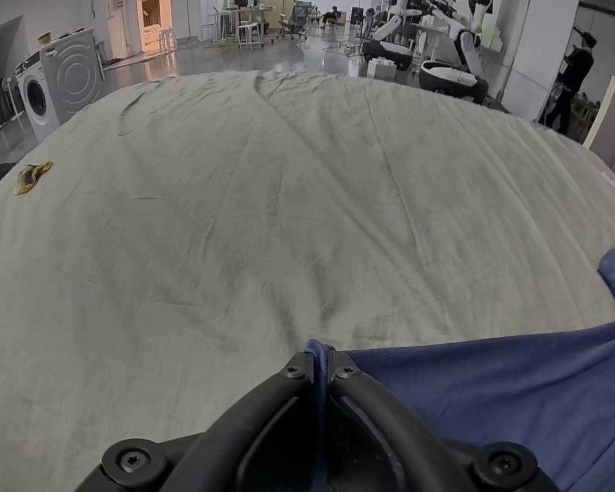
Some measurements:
(1) depth from camera for the spot at pixel x=357, y=103
A) 500mm B) 264mm
Solution: A
(2) Which is nearer to the camera, would you say: the spot at pixel x=172, y=157 or the spot at pixel x=223, y=87?
A) the spot at pixel x=223, y=87 B) the spot at pixel x=172, y=157
Solution: B
(3) the depth at the spot at pixel x=371, y=361?
A) 144mm B) 47mm C) 27mm D) 83mm
Solution: A
(4) Please tell me the depth of the spot at pixel x=212, y=195 as seen from the camera.
A) 451mm B) 278mm C) 730mm D) 1183mm
Solution: B
